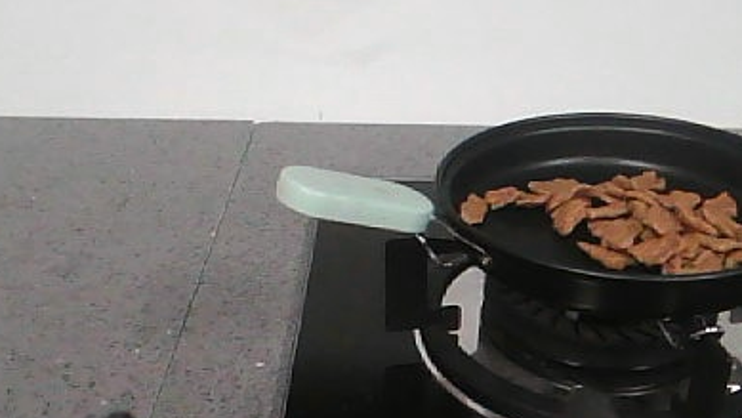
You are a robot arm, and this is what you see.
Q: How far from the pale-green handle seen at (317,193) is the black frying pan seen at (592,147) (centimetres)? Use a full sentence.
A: The direct distance between the black frying pan seen at (592,147) and the pale-green handle seen at (317,193) works out to 19.3 cm.
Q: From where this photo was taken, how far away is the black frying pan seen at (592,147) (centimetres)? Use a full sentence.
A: Seen from the camera, the black frying pan seen at (592,147) lies at a depth of 48.2 cm.
